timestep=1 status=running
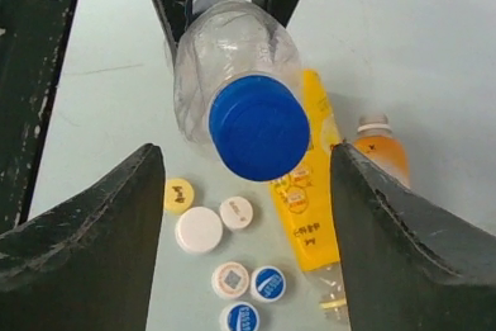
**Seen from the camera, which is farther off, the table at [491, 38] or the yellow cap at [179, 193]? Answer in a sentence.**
Comparing how far the table at [491, 38] and the yellow cap at [179, 193] are from the camera, the farther is the table.

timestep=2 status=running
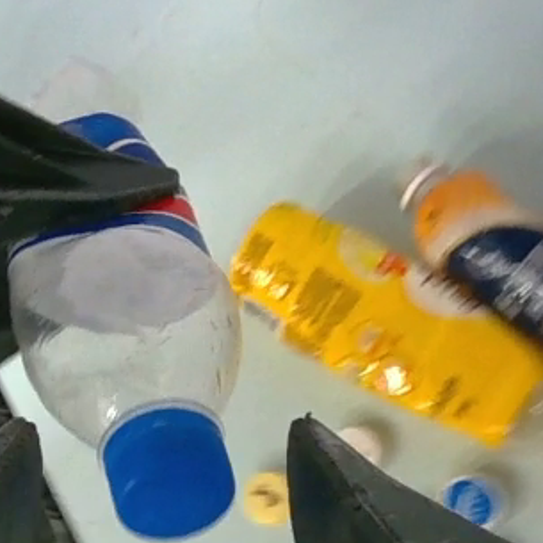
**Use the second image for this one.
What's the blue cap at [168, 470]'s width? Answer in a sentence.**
The estimated width of the blue cap at [168, 470] is 0.029 metres.

